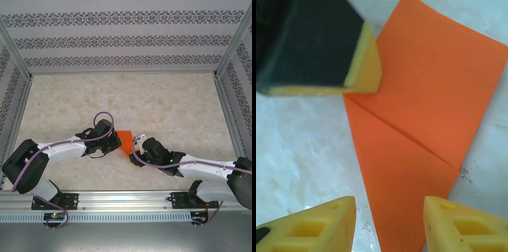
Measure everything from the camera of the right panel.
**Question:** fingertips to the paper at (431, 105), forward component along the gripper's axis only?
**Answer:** Approx. 74 mm.

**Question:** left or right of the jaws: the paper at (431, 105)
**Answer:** I'd say right.

